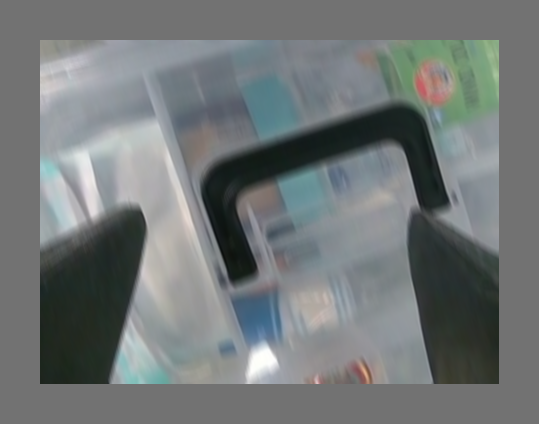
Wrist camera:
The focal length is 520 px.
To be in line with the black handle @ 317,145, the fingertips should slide 0.6 centimeters right.
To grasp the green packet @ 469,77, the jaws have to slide right.
